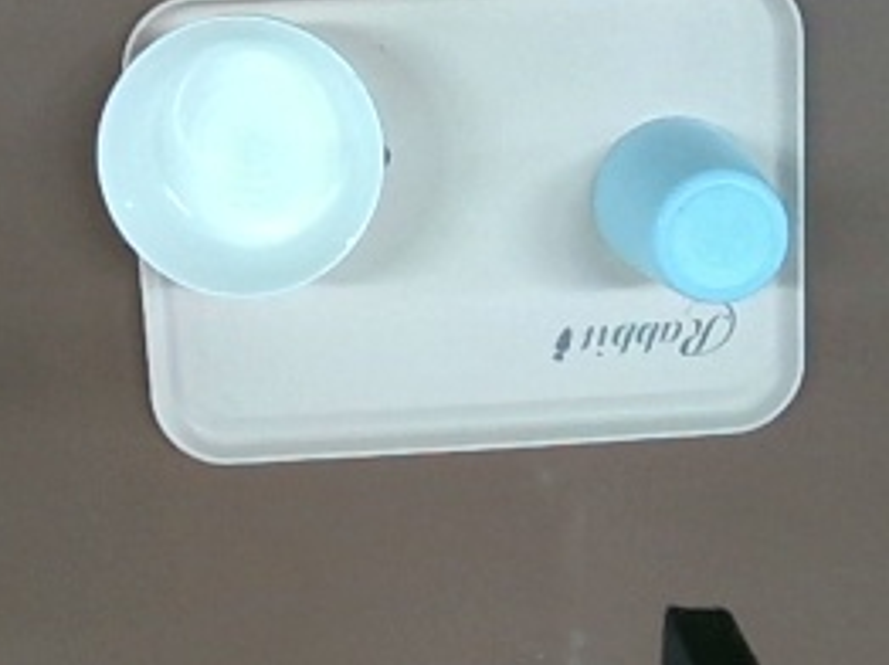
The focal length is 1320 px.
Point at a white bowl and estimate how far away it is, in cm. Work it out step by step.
Pixel: (242, 157)
Endpoints: (98, 173), (381, 141)
Size in pixels = sqrt((381 - 98)^2 + (173 - 141)^2) = 285 px
Actual size: about 11.9 cm
Distance = focal length * actual size / size in pixels = 1320 * 11.9 / 285 = 55.1 cm
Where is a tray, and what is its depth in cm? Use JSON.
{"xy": [456, 368], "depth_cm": 61.8}
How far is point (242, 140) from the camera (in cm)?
58.3
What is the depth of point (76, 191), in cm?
60.3
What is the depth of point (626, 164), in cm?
57.5
